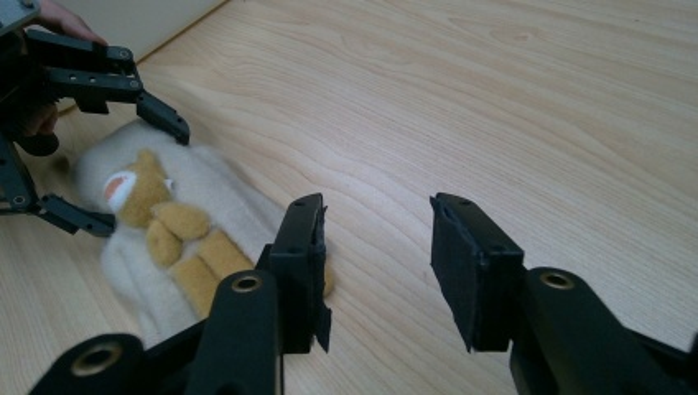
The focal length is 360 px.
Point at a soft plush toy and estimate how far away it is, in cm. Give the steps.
Pixel: (196, 223)
Edge pixels: (103, 258), (237, 178)
Size in pixels = sqrt((237 - 103)^2 + (258 - 178)^2) = 156 px
True size ≈ 9.1 cm
Depth = focal length * true size / size in pixels = 360 * 9.1 / 156 = 21.0 cm
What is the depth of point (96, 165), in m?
0.238
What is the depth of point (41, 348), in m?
0.210
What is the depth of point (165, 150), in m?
0.240
